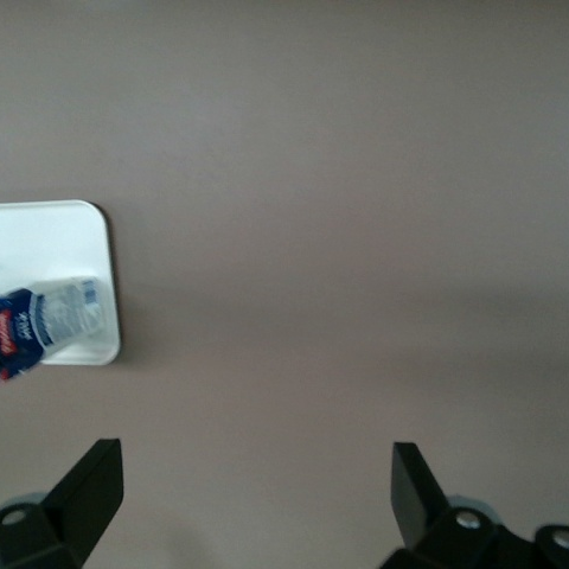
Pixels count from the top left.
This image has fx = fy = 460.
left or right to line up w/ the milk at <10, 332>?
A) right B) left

B

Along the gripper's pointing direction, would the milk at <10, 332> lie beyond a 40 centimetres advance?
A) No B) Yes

A

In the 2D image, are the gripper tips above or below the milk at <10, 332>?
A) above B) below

B

